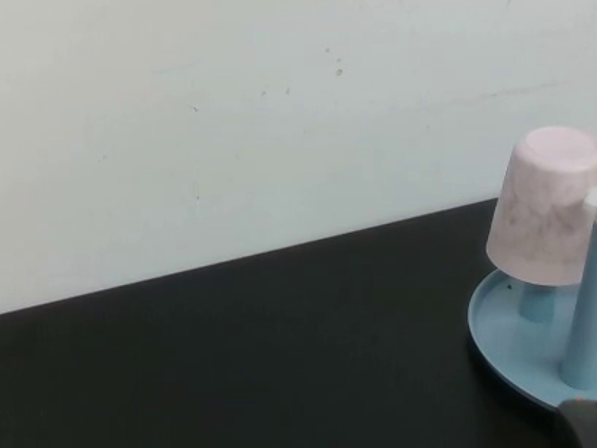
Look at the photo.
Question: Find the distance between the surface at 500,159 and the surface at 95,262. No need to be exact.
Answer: 37 cm

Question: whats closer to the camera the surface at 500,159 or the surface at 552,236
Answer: The surface at 552,236

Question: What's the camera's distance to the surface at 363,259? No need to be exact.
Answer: 72 cm

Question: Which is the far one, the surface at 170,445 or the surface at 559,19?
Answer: The surface at 559,19

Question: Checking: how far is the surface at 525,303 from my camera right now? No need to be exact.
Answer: 65 cm

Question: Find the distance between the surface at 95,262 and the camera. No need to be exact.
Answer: 68 cm

